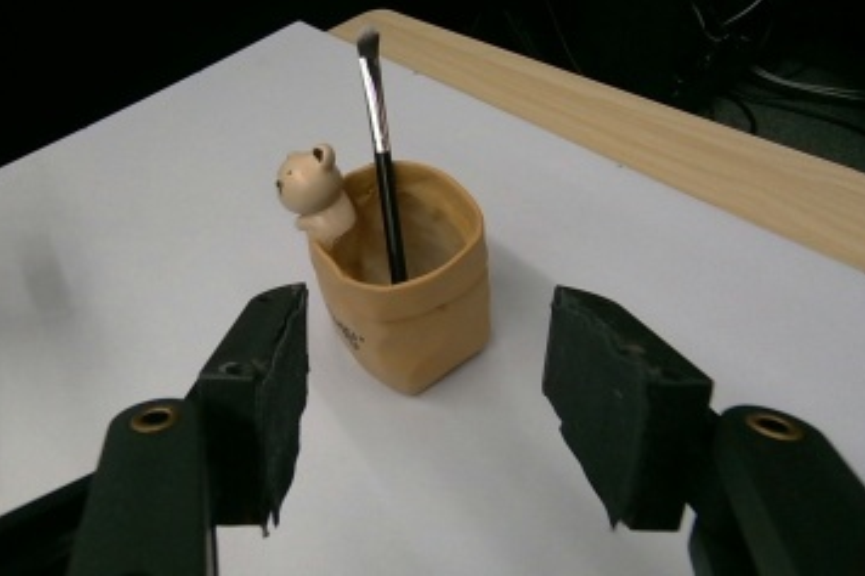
i wonder if the bear is wider than 1 centimetre
Answer:
yes
How much length does the bear have?
Answer:
It comes to about 3.9 centimetres.
What depth would a depth sensor at the camera report for the small tan cup?
Answer:
Looks like 20.3 centimetres.
How far does the bear lie from the point of view of this shot?
Answer:
Estimated at 20.3 centimetres.
